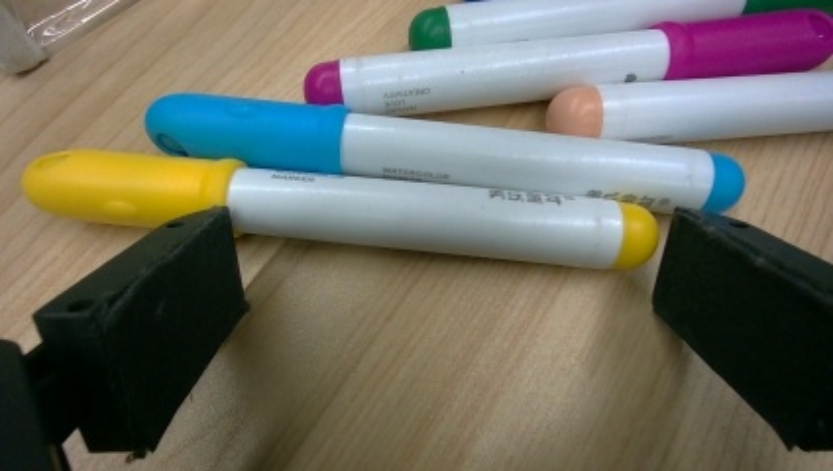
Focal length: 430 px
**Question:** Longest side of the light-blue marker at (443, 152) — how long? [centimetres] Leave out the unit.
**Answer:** 13.3

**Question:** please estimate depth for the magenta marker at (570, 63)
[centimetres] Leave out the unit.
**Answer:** 10.3

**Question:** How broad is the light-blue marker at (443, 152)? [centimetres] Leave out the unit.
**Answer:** 1.3

